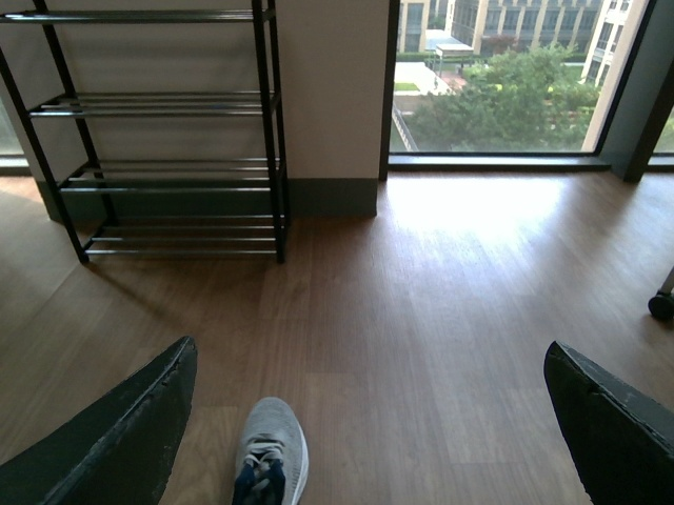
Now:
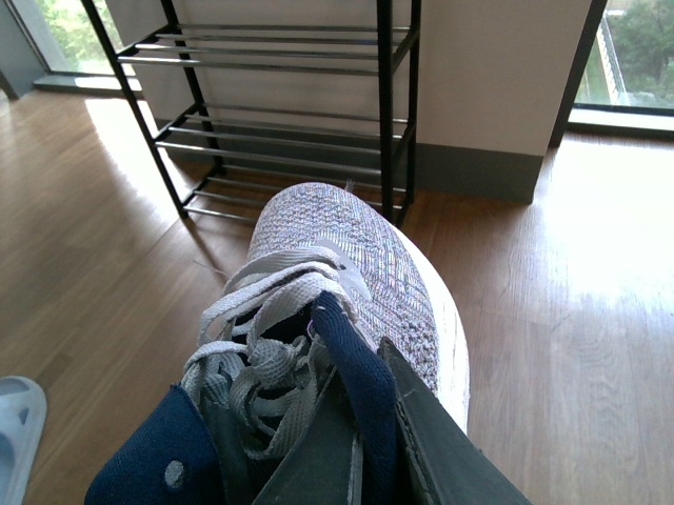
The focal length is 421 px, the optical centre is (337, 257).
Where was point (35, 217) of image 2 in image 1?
out of view
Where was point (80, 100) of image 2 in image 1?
out of view
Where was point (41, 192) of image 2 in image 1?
out of view
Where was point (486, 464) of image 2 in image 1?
on the gripper
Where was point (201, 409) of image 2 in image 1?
on the gripper
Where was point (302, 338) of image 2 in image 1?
moved
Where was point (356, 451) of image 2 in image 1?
on the gripper
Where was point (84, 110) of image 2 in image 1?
out of view
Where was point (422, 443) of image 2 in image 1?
on the gripper
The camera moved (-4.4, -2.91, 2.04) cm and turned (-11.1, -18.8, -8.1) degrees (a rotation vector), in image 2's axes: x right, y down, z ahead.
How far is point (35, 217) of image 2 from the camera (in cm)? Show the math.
Same point in image 1: out of view, so can't triangulate
Depth ≈ 111.1 cm
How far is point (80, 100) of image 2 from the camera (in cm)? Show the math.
Same point in image 1: out of view, so can't triangulate
Depth ≈ 167.7 cm
